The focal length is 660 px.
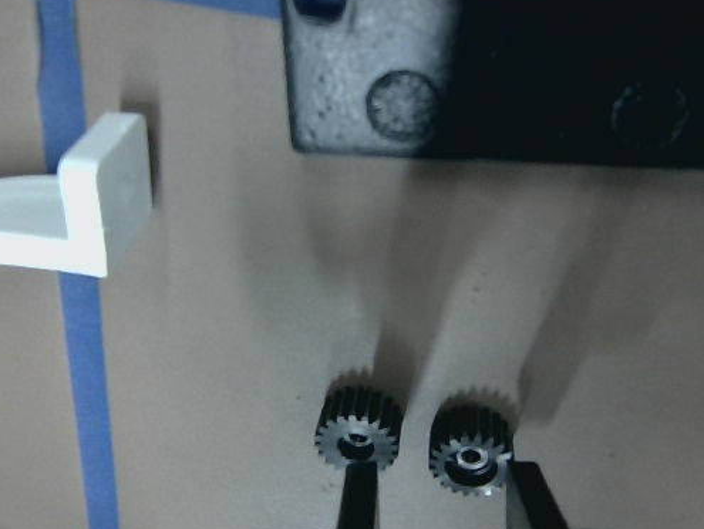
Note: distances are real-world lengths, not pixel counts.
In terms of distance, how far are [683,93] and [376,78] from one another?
55 millimetres

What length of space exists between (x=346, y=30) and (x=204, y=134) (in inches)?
1.64

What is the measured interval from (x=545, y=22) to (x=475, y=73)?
0.014 m

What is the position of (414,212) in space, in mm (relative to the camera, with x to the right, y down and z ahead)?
(14, -11, 144)

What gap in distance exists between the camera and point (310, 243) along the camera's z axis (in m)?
0.152

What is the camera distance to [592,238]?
0.463ft

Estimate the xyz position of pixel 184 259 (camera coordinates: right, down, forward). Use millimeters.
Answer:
(-40, -1, 159)

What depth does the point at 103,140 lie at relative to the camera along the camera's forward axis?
128 millimetres

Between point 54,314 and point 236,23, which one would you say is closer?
point 236,23

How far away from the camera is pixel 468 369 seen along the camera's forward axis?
0.162 metres

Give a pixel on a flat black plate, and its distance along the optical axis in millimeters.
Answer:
(545,57), 114 millimeters

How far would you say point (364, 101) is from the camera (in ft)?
0.404

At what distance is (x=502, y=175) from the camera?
13.7cm

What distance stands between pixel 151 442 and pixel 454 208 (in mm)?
112

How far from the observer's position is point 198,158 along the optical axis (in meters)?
0.146

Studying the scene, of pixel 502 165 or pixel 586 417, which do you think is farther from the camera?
pixel 586 417

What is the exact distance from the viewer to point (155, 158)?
0.147 metres
